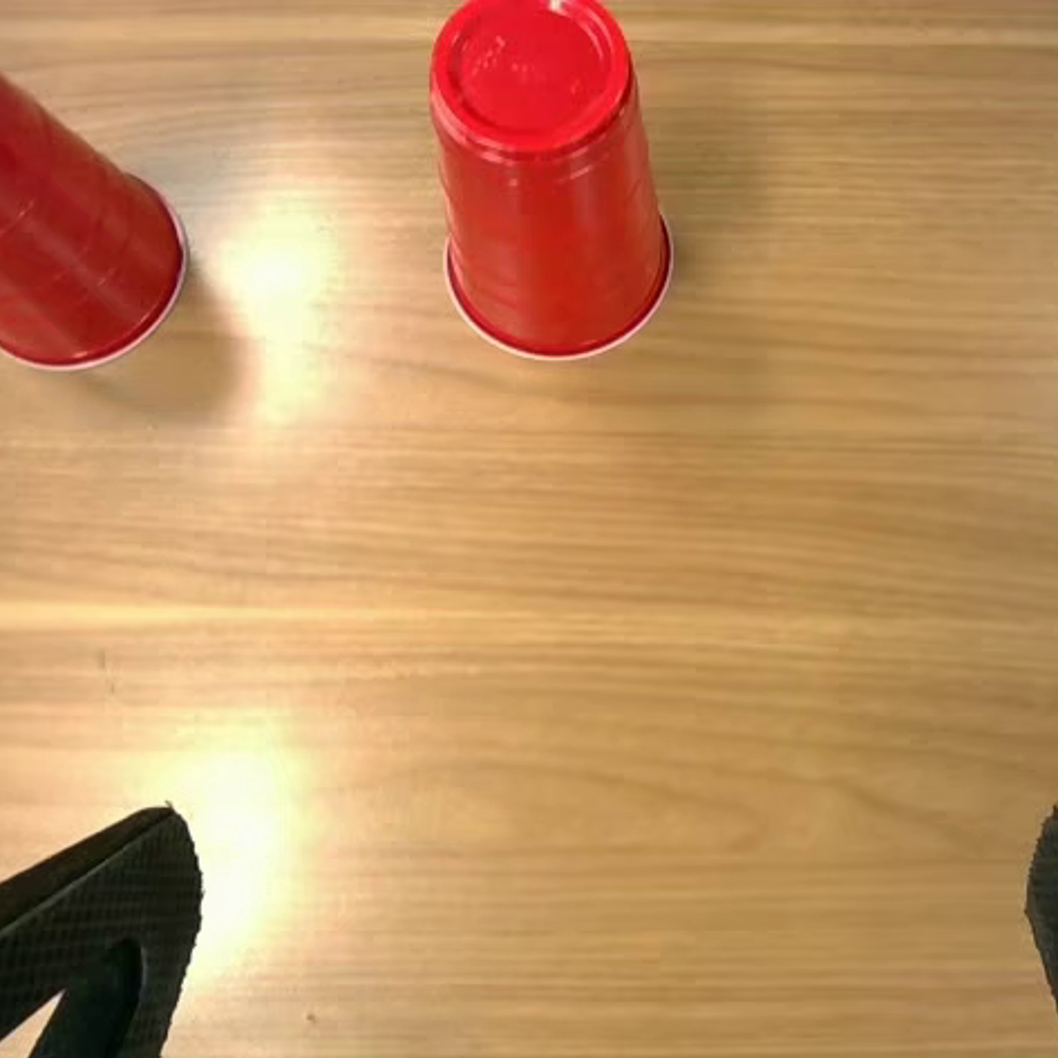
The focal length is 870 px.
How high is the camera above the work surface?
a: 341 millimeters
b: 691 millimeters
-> a: 341 millimeters
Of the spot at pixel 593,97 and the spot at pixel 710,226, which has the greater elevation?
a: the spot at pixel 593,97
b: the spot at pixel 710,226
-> a: the spot at pixel 593,97
